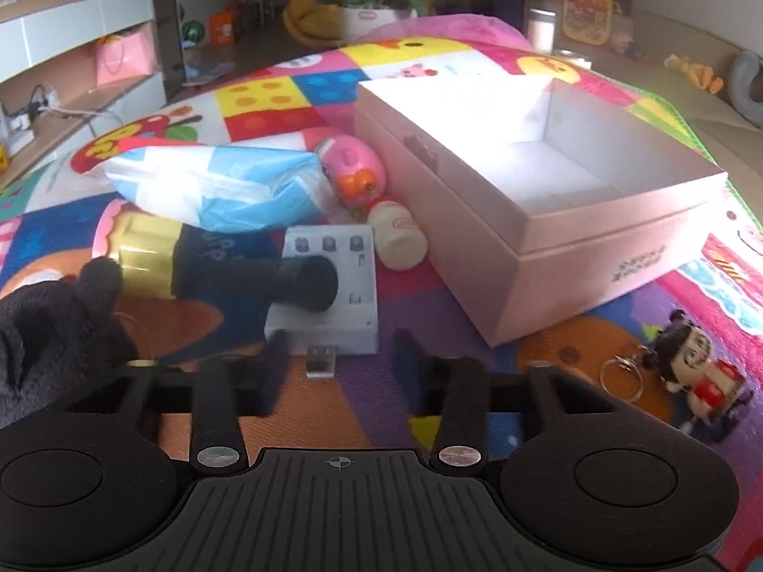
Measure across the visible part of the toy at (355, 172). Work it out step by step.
Real size ~ 4.5 cm
Edge pixels: (334, 137), (372, 199)
Apparent size = sqrt((372 - 334)**2 + (199 - 137)**2) = 73 px
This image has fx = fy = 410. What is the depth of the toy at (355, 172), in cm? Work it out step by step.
Distance = focal length * real size / apparent size = 410 * 4.5 / 73 = 25.3 cm
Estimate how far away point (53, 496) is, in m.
0.041
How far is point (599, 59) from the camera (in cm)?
133.0
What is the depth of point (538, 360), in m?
0.163
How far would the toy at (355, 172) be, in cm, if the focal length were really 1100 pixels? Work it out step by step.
Distance = focal length * real size / apparent size = 1100 * 4.5 / 73 = 67.8 cm
